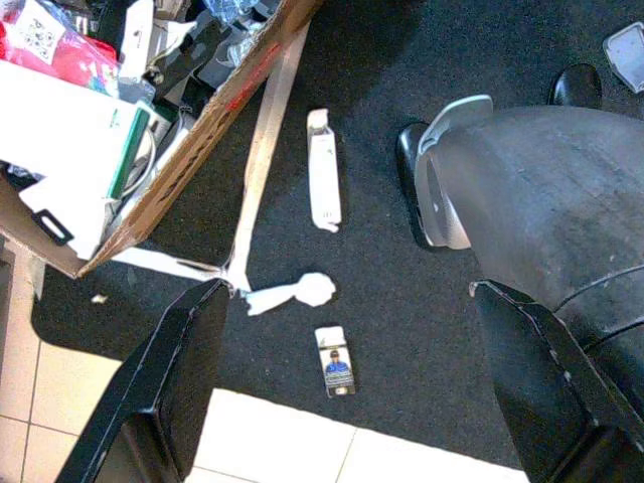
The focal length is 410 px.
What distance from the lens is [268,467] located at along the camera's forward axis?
0.74 m

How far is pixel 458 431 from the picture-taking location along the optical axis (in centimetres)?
71.0

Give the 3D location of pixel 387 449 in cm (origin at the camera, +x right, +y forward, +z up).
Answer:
(10.9, 72.2, -38.7)

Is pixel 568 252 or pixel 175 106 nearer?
pixel 568 252

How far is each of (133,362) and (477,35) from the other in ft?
2.06

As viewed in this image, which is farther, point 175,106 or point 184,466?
point 175,106

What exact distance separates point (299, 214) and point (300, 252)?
6.0cm

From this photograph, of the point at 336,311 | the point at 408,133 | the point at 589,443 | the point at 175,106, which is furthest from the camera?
the point at 336,311

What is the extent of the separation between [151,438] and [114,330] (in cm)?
70.6

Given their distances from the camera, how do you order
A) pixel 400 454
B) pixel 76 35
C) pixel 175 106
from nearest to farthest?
pixel 76 35, pixel 175 106, pixel 400 454

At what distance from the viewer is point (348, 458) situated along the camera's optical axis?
728 mm

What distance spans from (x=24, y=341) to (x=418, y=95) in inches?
30.53

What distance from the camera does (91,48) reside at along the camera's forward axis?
44.4cm

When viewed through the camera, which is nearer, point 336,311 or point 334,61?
point 334,61

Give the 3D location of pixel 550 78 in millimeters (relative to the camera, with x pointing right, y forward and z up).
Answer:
(321, 578, 225)

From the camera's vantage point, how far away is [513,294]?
91 mm

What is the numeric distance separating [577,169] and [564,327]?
2.78 inches

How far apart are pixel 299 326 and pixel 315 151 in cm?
28.7

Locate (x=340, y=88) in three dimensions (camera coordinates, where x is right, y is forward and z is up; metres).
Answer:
(0.019, 0.581, 0.212)

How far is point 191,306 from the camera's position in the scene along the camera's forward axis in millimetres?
85

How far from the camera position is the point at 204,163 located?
60.4 cm

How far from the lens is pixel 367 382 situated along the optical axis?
689mm

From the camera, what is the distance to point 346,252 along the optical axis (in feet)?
2.09
